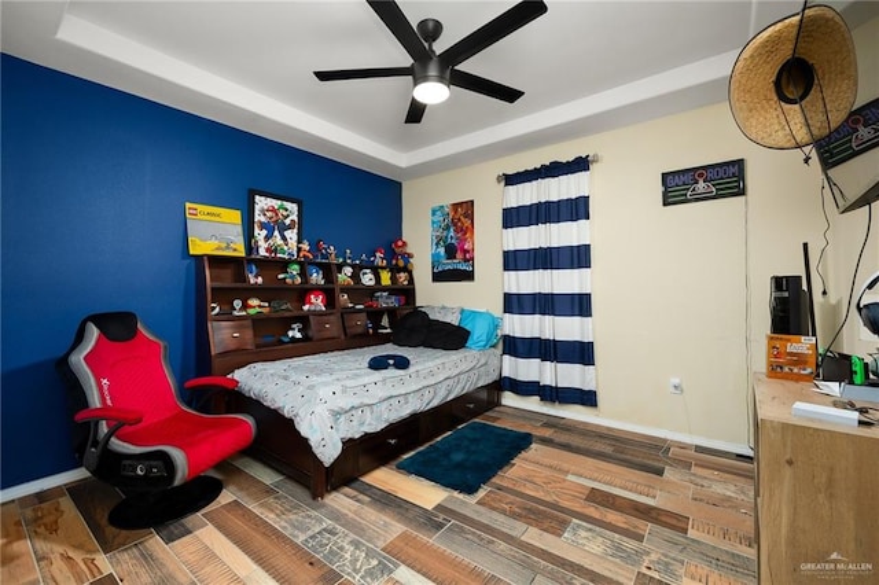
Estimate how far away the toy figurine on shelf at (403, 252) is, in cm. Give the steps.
Endpoints: (401, 238), (404, 268)
True span ≈ 37.1 cm
Apparent span = √((404 − 401)² + (268 − 238)²) = 30 px
Focal length ≈ 360 px
Depth = focal length × true span / apparent span = 360 × 37.1 / 30 = 445.2 cm
